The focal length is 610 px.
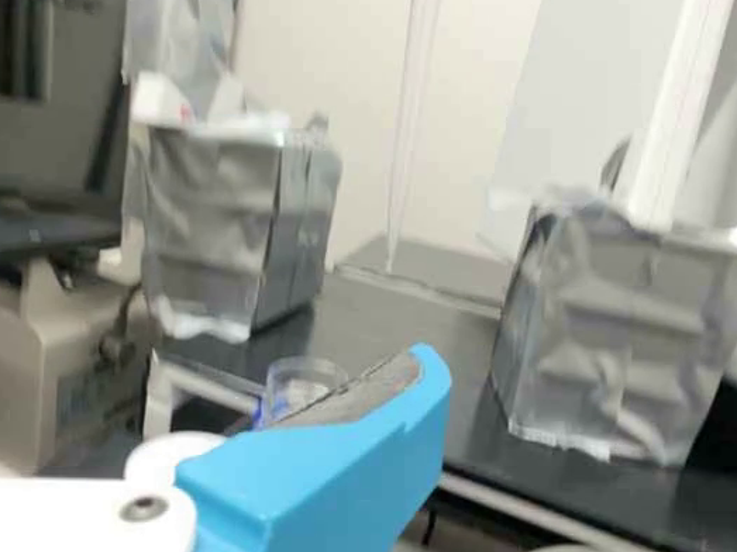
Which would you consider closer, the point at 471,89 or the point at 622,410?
the point at 622,410

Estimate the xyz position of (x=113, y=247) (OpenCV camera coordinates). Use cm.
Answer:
(-18.7, -2.1, 44.4)

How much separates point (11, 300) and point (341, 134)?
1.008 m

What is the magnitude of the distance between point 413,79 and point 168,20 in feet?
0.484

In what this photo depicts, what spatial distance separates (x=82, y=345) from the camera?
1.437 ft

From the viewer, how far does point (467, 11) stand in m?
1.236

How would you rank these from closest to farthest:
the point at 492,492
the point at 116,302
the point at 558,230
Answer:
1. the point at 492,492
2. the point at 558,230
3. the point at 116,302

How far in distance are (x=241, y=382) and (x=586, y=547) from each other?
6.81 inches

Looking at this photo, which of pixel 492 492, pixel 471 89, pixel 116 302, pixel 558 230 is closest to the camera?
pixel 492 492

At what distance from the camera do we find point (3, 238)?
39.0 centimetres

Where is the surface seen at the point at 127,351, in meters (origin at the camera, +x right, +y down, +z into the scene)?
(-0.184, 0.058, 0.462)

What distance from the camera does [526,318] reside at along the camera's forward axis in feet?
1.036

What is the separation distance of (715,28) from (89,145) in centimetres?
134.9

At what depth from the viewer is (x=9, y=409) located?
0.435 meters

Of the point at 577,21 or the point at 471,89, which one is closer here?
the point at 577,21

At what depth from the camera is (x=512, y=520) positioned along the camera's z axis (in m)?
0.290

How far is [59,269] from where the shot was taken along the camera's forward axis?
44.2 cm

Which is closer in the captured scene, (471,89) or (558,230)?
(558,230)

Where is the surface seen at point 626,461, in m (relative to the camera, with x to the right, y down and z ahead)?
(0.127, 0.092, 0.311)

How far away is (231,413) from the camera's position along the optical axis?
0.318m

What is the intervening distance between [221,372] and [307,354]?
0.062 metres

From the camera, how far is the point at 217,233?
0.368 metres

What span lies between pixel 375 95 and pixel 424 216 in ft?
0.915
